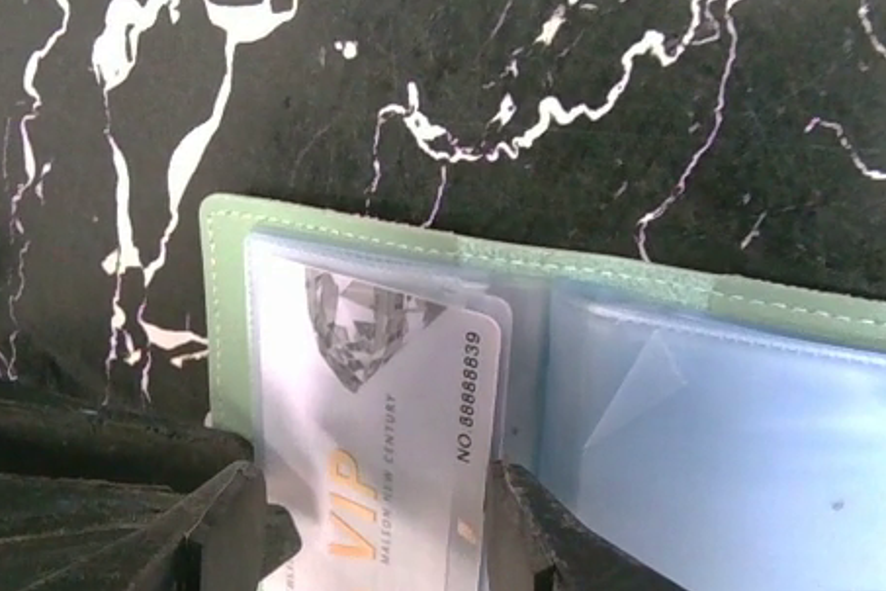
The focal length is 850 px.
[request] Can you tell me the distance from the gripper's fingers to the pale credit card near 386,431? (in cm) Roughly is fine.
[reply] 2cm.
